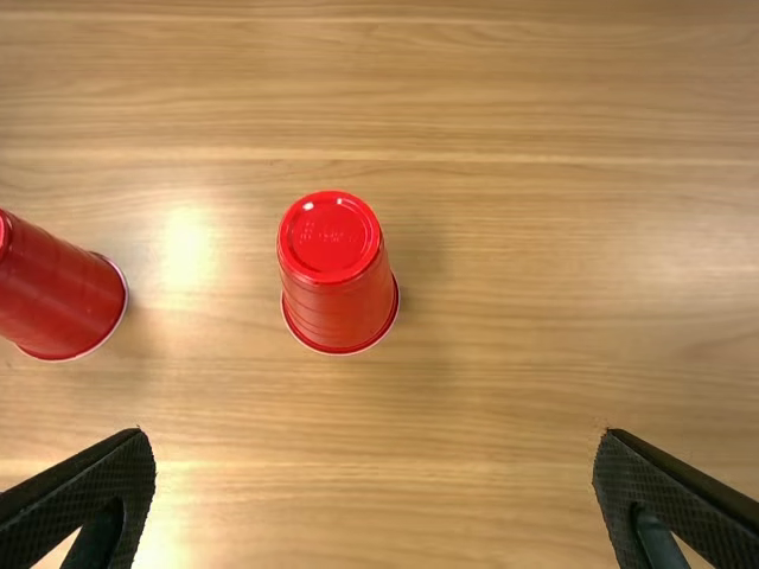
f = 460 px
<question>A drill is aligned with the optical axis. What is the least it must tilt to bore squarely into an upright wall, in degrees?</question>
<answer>69</answer>
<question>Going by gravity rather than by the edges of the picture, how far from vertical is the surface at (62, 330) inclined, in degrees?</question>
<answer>13</answer>
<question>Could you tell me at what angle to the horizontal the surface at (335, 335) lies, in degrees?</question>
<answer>83</answer>
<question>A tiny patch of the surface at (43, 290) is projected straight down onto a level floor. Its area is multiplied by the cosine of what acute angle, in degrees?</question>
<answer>82</answer>
